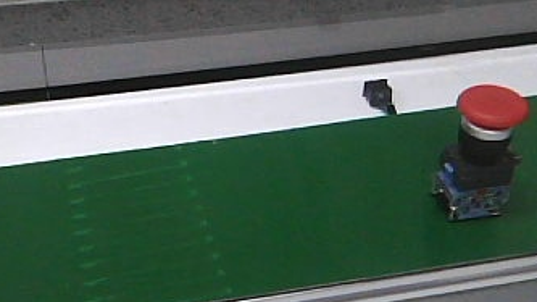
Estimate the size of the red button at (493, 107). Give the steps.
Physical span ≈ 3.7 cm
Edge pixels: (458, 107), (528, 107)
Span in pixels = 528 − 458 = 70 px
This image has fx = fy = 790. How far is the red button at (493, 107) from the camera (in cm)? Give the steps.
Depth = focal length × physical span / span in pixels = 790 × 3.7 / 70 = 41.8 cm
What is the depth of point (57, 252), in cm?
46.1
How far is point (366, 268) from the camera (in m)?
0.445
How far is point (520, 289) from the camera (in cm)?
52.3
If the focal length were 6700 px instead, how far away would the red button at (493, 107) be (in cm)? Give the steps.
Depth = focal length × physical span / span in pixels = 6700 × 3.7 / 70 = 354.1 cm
